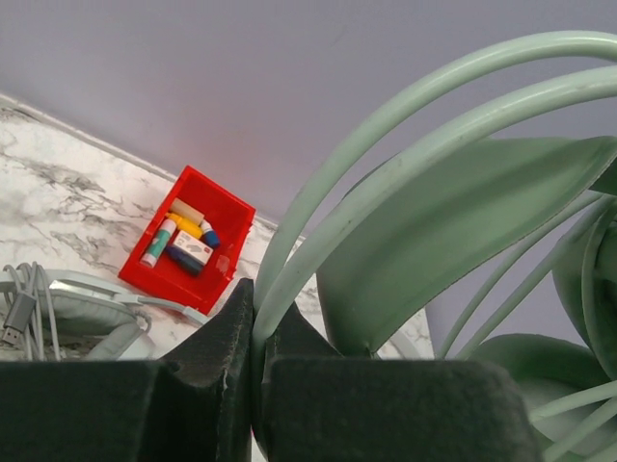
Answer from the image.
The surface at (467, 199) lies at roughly 3.9 inches from the camera.
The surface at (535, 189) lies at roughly 3.7 inches from the camera.
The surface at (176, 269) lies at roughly 22.6 inches from the camera.
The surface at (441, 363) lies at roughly 1.4 inches from the camera.
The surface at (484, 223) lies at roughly 3.8 inches from the camera.
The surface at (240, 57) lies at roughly 20.3 inches from the camera.
